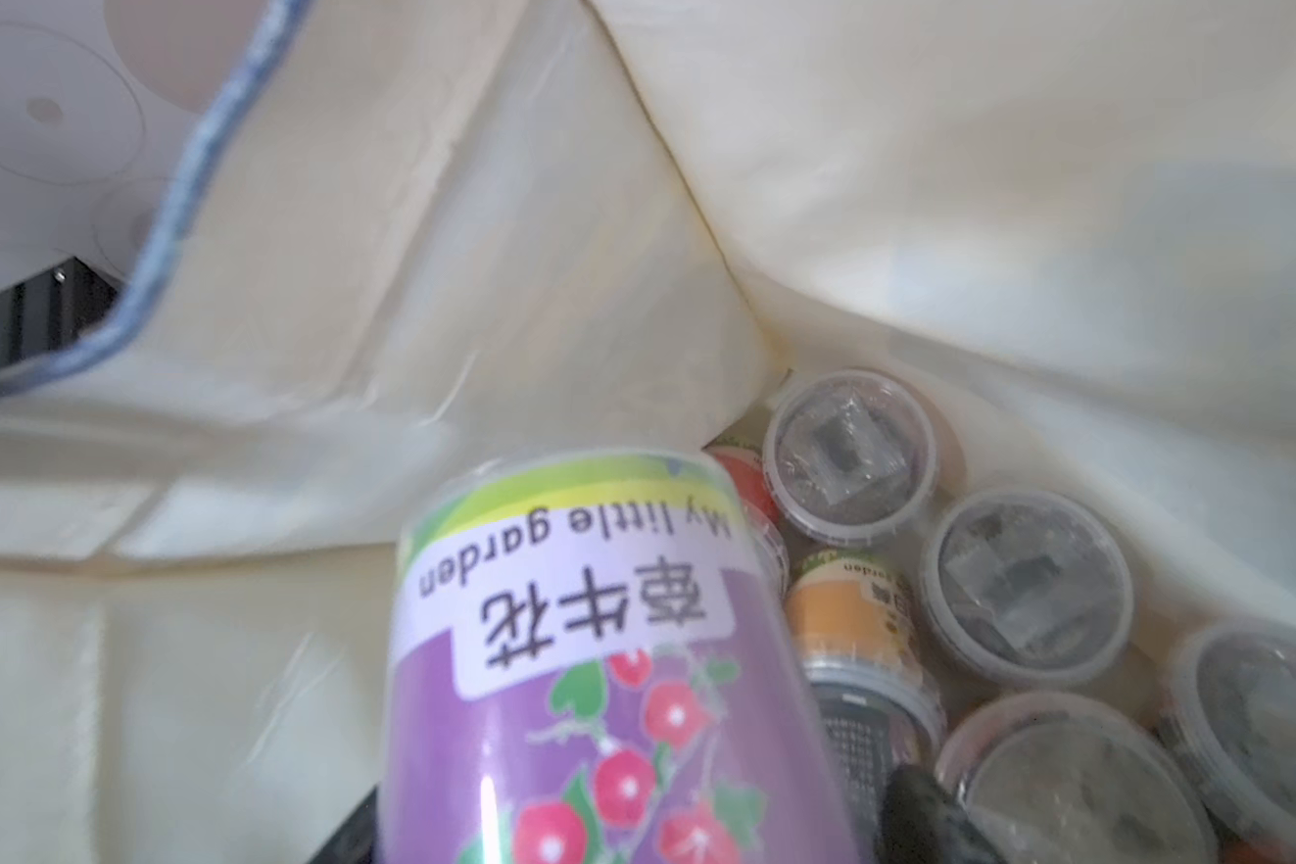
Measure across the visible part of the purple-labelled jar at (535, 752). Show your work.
Actual size ~ 4.7 cm
Endpoints: (379, 802), (797, 670)
Apparent size = sqrt((797 - 379)**2 + (802 - 670)**2) = 438 px
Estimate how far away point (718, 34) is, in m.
0.118
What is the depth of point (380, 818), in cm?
7.0
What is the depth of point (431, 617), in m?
0.073
